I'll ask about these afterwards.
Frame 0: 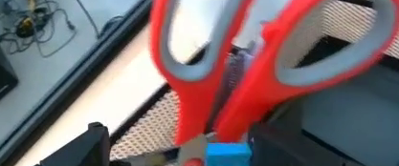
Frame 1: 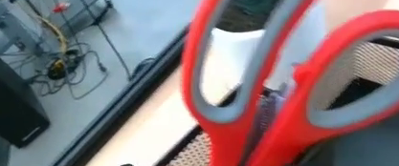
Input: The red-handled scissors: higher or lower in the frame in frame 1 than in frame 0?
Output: lower
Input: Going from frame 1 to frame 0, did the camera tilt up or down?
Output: down
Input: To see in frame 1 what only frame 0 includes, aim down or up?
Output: down
